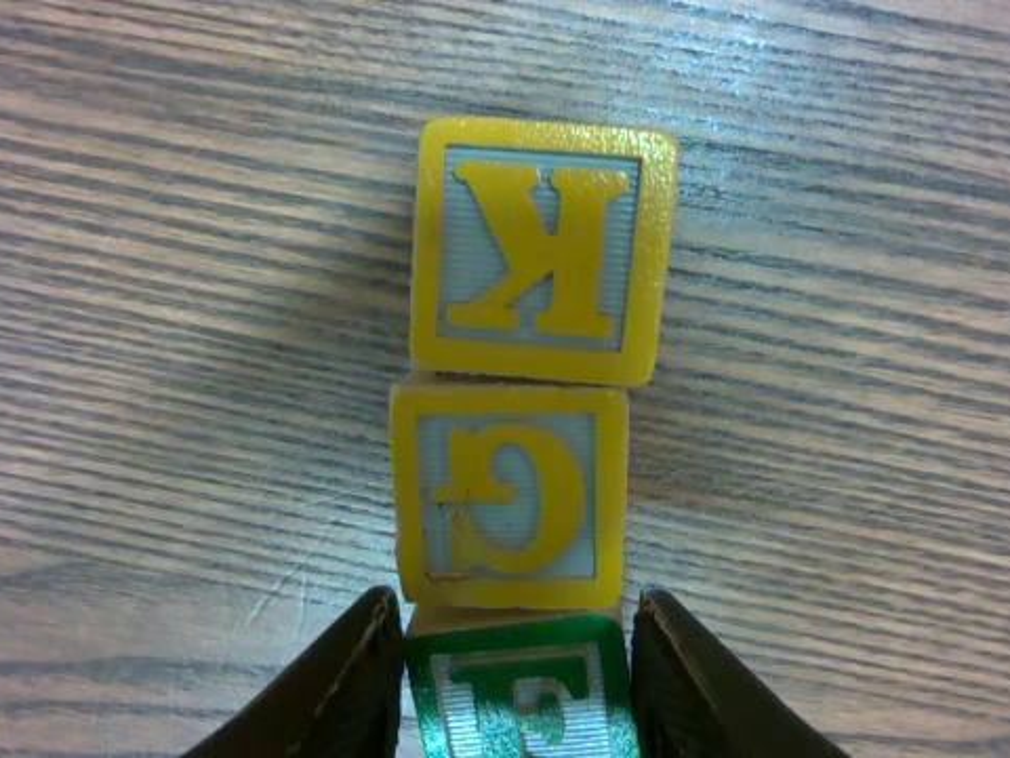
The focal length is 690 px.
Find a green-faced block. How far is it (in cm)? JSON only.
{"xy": [516, 681], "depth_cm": 8.7}
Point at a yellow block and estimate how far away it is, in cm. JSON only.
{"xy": [508, 449], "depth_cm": 8.5}
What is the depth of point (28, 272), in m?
0.115
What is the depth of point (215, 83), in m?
0.107
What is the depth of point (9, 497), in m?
0.124
